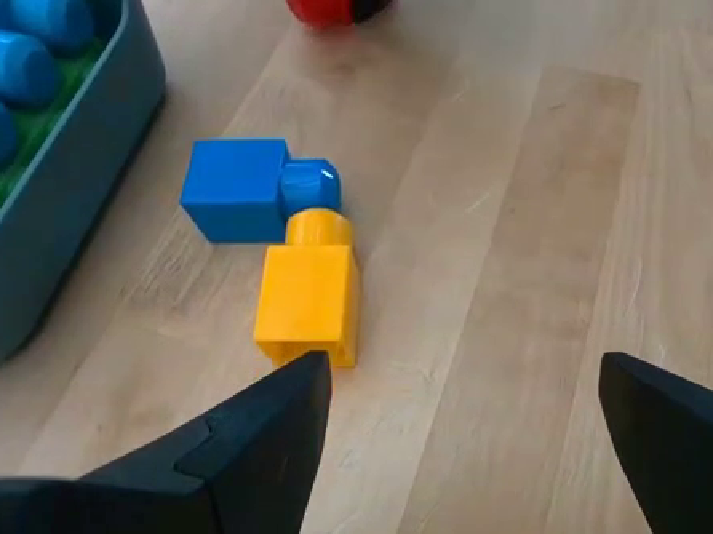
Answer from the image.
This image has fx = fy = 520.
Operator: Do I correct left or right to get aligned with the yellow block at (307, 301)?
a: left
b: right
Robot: a
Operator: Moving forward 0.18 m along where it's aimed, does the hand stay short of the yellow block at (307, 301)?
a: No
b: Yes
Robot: a
